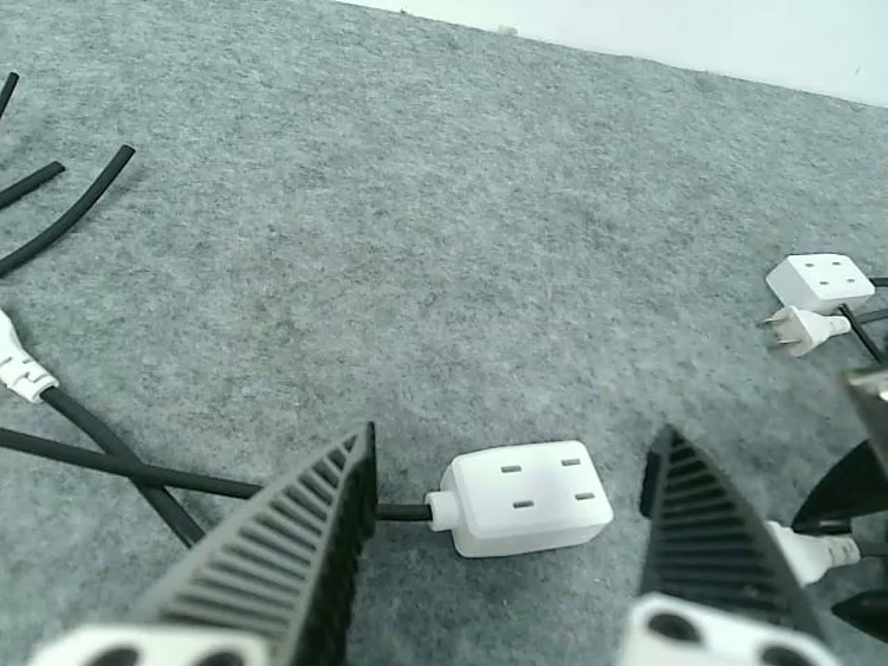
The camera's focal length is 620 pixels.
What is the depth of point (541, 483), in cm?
19.5
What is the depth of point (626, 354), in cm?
26.9
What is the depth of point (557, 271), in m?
0.29
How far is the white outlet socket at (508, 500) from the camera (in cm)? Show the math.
Real size: about 5.5 cm
Edge pixels: (431, 513), (601, 486)
Apparent size = sqrt((601 - 431)^2 + (513 - 486)^2) = 172 px
Distance from the camera = focal length * real size / apparent size = 620 * 5.5 / 172 = 19.8 cm
